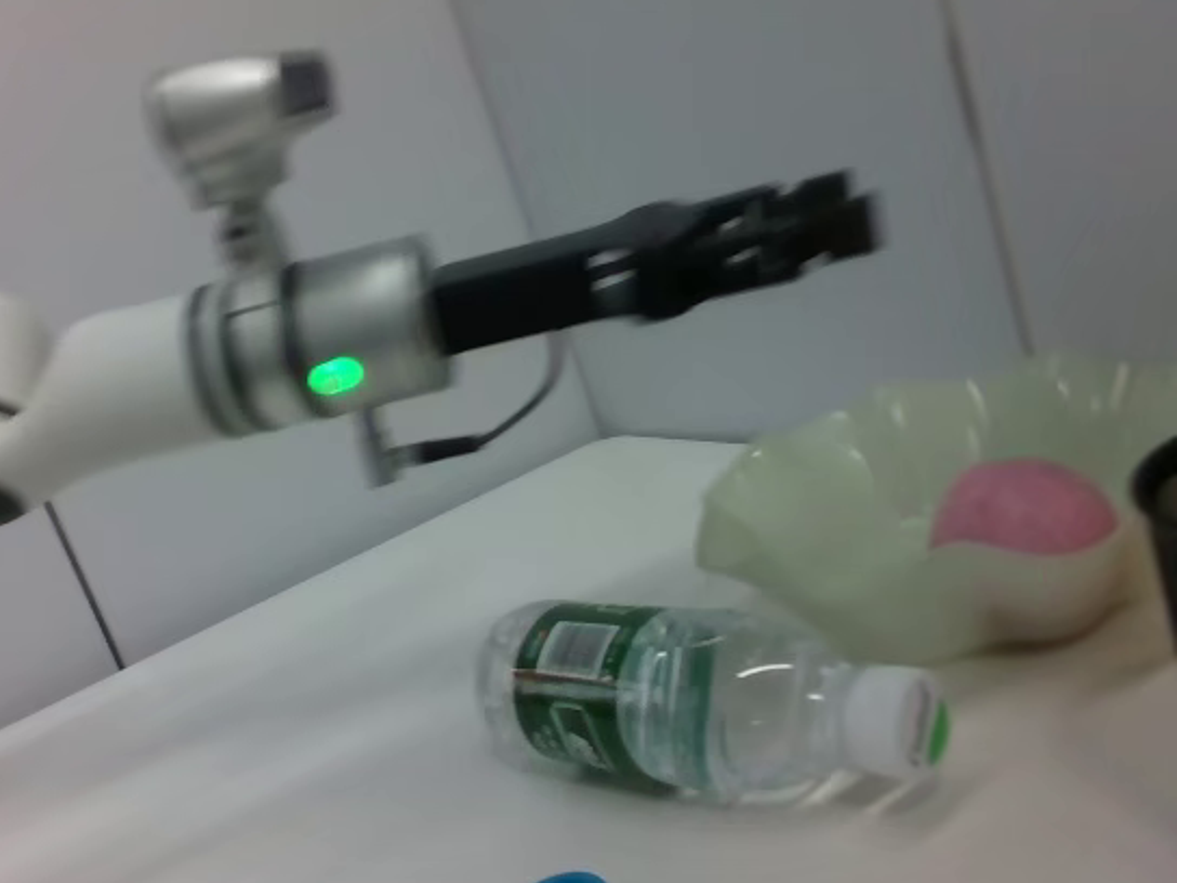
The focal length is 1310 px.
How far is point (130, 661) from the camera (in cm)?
86.6
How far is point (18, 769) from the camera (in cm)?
71.1
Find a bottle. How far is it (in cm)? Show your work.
Pixel: (723, 704)
Edges: (694, 792), (731, 610)
Span in pixels = sqrt((731 - 694)^2 + (792 - 610)^2) = 186 px
True span ≈ 6.1 cm
Distance from the camera = focal length * true span / span in pixels = 1310 * 6.1 / 186 = 43.0 cm
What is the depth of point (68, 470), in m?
0.507
